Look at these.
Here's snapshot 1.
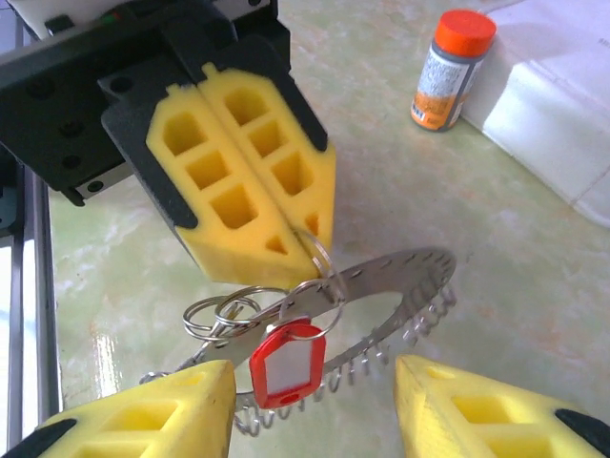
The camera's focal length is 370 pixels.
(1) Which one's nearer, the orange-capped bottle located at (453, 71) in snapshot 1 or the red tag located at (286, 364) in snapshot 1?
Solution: the red tag
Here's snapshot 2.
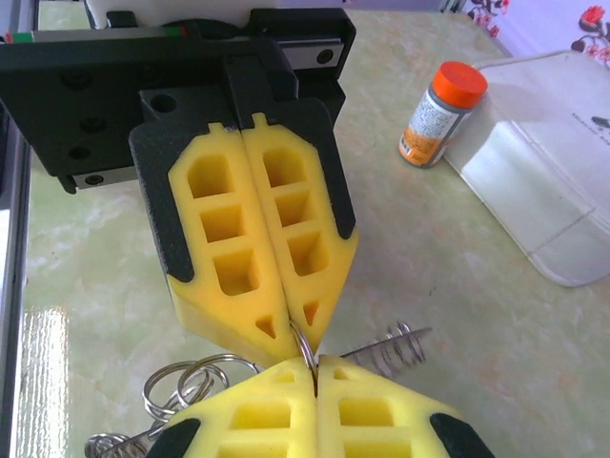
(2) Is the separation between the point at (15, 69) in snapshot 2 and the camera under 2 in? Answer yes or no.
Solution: no
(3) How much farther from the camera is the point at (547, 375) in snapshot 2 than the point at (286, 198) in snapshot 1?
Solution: 8.7 in
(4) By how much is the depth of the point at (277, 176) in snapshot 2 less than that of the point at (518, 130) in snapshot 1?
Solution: 10.3 in
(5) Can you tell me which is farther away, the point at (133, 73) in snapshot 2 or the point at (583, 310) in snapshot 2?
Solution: the point at (583, 310) in snapshot 2
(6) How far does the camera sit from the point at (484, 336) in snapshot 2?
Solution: ~13.2 in
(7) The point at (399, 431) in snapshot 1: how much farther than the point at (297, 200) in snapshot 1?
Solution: ~5.6 in
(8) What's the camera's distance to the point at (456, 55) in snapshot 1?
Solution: ~13.3 in
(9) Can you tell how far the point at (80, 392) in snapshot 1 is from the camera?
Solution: ~10.0 in
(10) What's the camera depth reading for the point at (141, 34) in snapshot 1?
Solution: ~4.1 in
